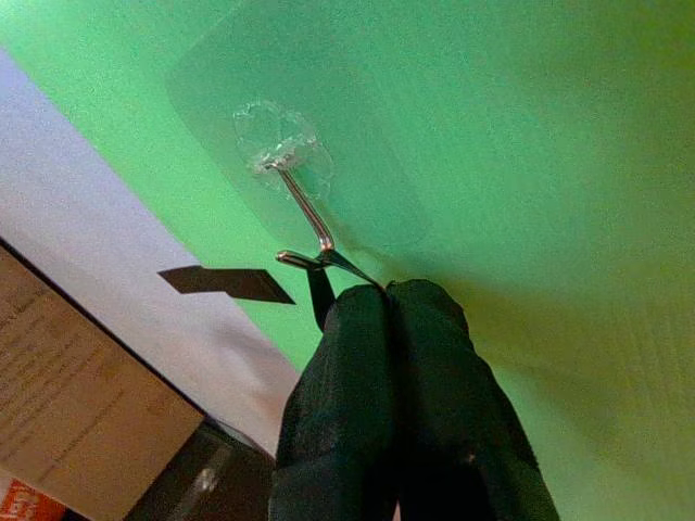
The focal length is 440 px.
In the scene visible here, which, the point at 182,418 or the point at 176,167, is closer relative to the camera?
the point at 176,167

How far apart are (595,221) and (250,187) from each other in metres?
0.076

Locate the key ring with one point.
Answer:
[324, 262]

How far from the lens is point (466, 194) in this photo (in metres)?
0.077

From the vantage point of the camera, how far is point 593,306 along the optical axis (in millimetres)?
79

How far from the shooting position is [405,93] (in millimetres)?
69

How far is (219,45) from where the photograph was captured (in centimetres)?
8.2

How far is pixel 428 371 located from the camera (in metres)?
0.068

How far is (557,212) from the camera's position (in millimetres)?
70

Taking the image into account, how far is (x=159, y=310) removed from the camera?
11.83 inches

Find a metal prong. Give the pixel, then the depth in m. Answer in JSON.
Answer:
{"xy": [310, 211], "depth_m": 0.100}

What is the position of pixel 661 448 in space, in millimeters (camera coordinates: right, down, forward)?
(69, 42, 96)

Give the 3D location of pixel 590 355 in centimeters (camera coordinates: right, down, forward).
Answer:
(4.9, 2.0, 8.8)

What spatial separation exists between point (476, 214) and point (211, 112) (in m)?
0.061

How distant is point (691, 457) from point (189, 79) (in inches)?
5.25

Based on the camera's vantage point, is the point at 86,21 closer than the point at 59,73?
Yes

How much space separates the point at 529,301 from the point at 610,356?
1.9 centimetres

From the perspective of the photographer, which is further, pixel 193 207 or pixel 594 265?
pixel 193 207

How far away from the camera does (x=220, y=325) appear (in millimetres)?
229
